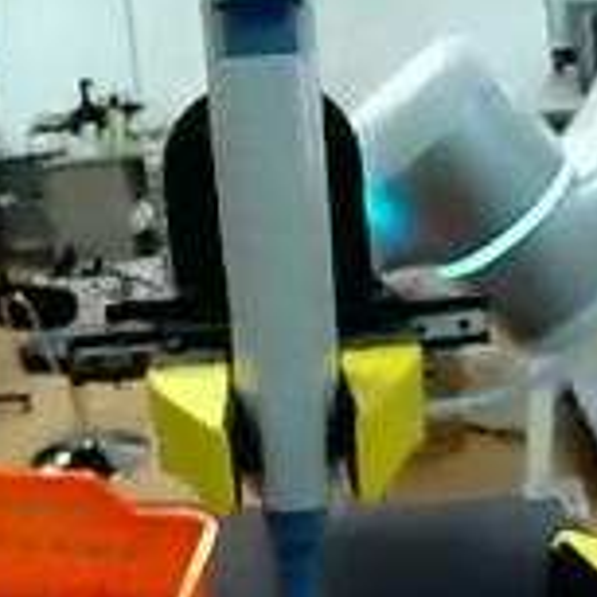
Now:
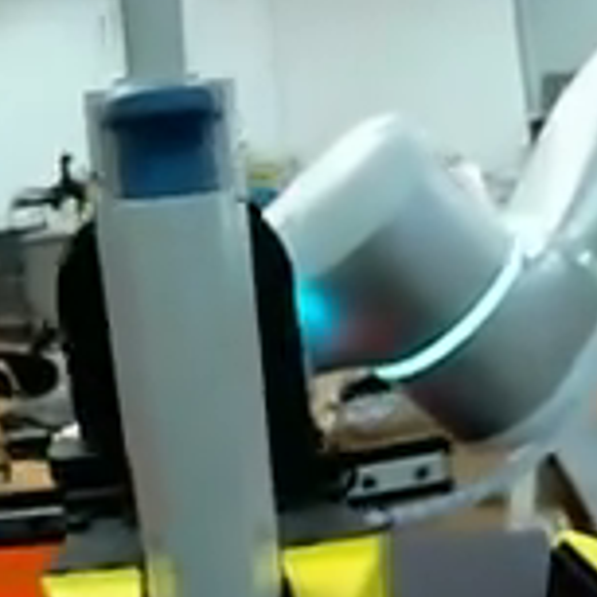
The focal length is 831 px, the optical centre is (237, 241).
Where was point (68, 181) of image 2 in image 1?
[88, 106]
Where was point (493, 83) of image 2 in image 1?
[515, 9]
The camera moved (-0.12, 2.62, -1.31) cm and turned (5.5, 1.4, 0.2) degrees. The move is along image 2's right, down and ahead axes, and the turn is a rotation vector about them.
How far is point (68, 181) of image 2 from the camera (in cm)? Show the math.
Match in image 1: (88, 106)
Lens distortion: small
Without the rotation = (88, 106) rotated by (-5.5, -1.4, -0.2) degrees = (68, 187)
Parallax in y = 187 - 181 = 6 px, too small to triangulate
Estimated depth ~ 445.0 cm
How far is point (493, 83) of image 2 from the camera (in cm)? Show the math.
Match in image 1: (515, 9)
Lens distortion: too large to triangulate
Estimated depth ~ 497.6 cm
